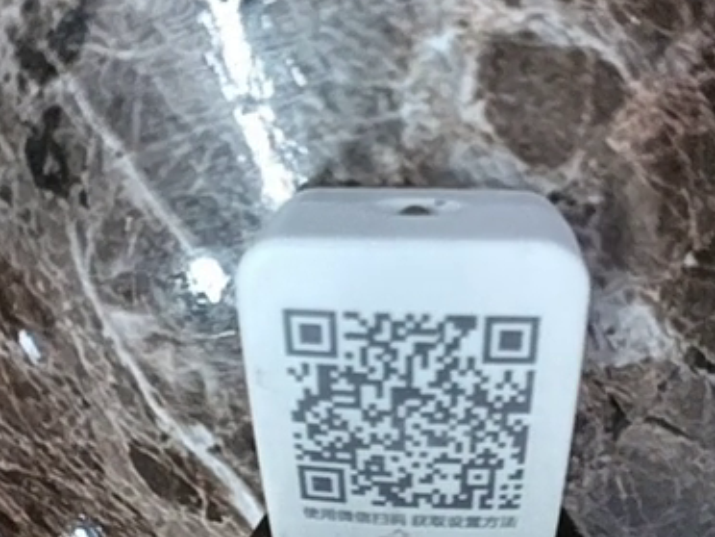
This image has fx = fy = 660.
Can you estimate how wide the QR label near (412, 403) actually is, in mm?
Approx. 24 mm.
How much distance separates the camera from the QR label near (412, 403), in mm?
Approx. 63 mm.
